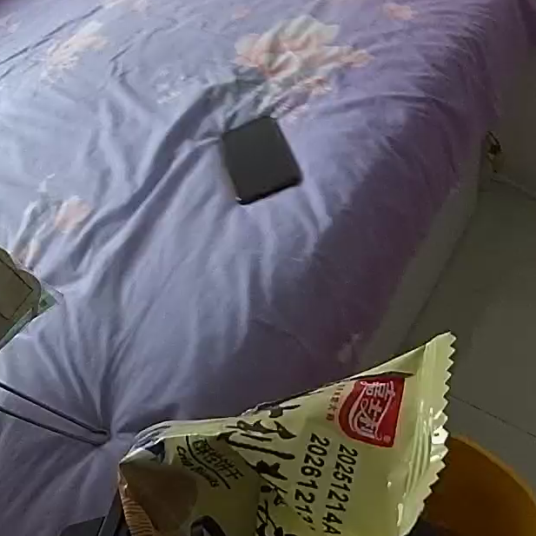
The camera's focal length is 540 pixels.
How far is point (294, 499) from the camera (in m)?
0.091
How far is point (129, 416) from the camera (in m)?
0.501
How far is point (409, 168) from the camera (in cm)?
57.0
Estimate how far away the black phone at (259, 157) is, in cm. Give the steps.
Physical size ≈ 8.2 cm
Edge pixels: (226, 171), (289, 146)
Size in the image = √((289 - 226)² + (171 - 146)²) = 68 px
Depth = focal length × physical size / size in the image = 540 × 8.2 / 68 = 65.1 cm
